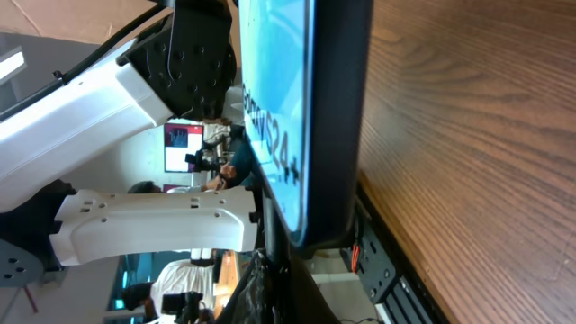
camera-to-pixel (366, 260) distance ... 0.37m.
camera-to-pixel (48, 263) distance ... 0.27m.
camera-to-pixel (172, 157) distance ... 3.43m.
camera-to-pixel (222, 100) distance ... 0.23m.
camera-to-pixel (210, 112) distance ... 0.23m.
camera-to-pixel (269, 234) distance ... 0.08m.
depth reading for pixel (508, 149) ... 0.23m.
